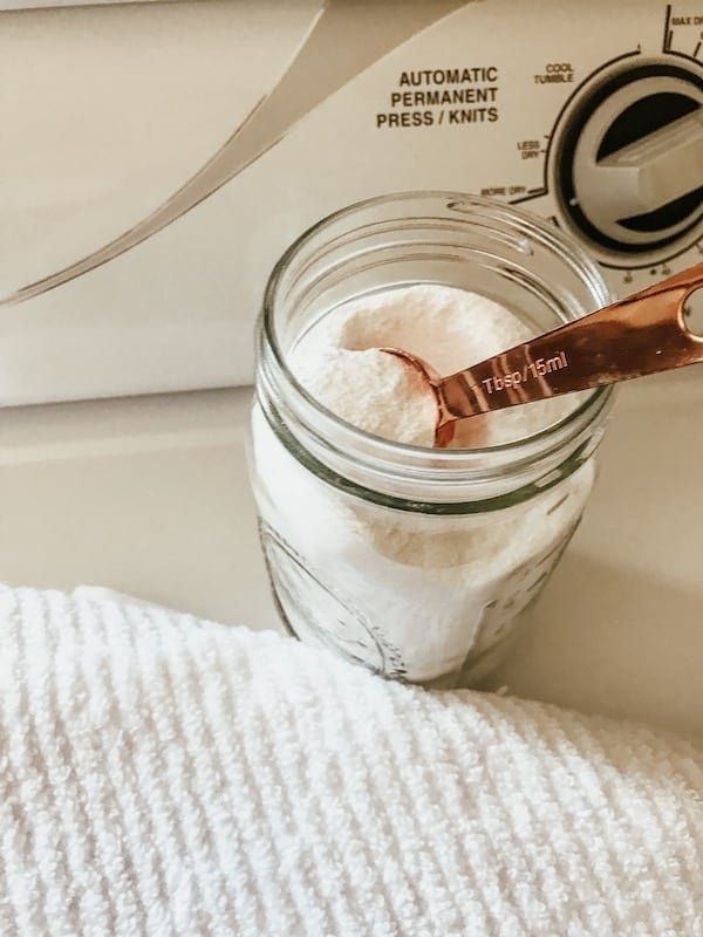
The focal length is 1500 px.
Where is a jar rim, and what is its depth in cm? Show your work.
Position in the image: (455, 204)
Opposite edges: (258, 327), (613, 299)
Size in the image = √((613 - 258)² + (327 - 299)²) = 356 px
Real size ≈ 8.7 cm
Depth = focal length × real size / size in the image = 1500 × 8.7 / 356 = 36.7 cm
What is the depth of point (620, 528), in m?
0.446
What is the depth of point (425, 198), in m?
0.387
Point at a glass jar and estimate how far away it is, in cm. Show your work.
Position in the image: (411, 505)
Opposite edges: (397, 677), (436, 192)
Size in the image = √((436 - 397)² + (677 - 192)²) = 487 px
Real size ≈ 12.3 cm
Depth = focal length × real size / size in the image = 1500 × 12.3 / 487 = 37.9 cm
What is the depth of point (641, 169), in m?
0.387
